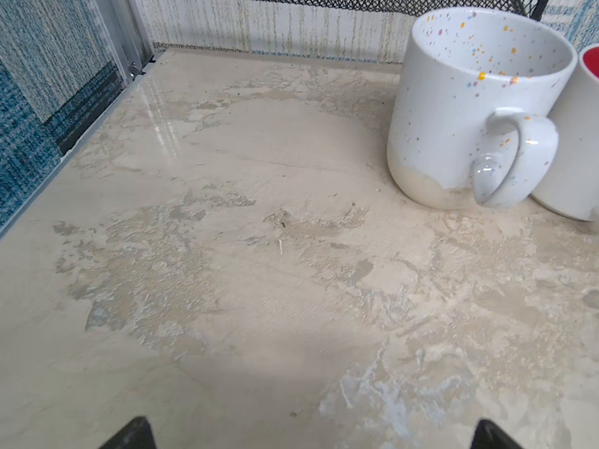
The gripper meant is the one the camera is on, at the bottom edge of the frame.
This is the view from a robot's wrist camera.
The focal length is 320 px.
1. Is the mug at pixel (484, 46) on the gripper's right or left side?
right
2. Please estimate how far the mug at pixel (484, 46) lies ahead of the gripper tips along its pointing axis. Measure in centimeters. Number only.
18.9
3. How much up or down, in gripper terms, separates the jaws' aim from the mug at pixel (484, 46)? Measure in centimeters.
10.8 up
